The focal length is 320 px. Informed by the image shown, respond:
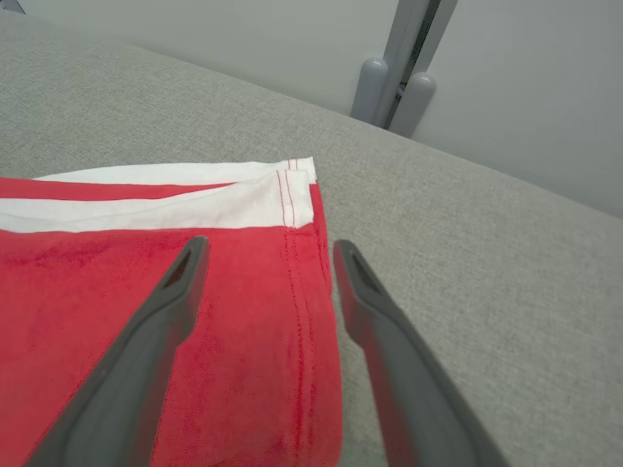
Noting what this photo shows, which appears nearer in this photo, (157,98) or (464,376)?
(464,376)

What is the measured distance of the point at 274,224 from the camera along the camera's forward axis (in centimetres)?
18.1

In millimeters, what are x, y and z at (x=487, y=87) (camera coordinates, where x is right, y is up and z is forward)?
(226, 189, 432)

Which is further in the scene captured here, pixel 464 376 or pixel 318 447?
pixel 464 376

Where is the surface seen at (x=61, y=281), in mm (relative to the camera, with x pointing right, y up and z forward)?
(-121, -24, 140)

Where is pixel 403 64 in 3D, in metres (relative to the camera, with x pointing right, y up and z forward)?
(0.129, 0.238, 0.458)

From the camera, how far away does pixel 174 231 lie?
6.53 inches

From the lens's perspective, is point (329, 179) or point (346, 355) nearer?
point (346, 355)

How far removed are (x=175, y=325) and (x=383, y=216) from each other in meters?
0.150

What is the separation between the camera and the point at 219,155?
0.209 m

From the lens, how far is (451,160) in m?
0.239

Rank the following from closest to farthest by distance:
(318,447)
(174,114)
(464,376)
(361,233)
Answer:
1. (318,447)
2. (464,376)
3. (361,233)
4. (174,114)

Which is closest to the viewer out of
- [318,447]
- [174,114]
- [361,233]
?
[318,447]

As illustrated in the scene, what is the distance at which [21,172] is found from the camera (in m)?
0.186

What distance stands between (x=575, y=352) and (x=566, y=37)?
35.1 cm

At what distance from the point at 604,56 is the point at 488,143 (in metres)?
0.161

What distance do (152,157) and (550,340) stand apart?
252 mm

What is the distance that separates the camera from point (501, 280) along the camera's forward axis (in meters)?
0.186

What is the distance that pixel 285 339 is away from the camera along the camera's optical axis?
0.144 metres

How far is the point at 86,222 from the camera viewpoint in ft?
0.532

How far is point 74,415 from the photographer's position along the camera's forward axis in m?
0.049

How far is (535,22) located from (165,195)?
420 mm

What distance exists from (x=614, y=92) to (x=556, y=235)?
292 millimetres
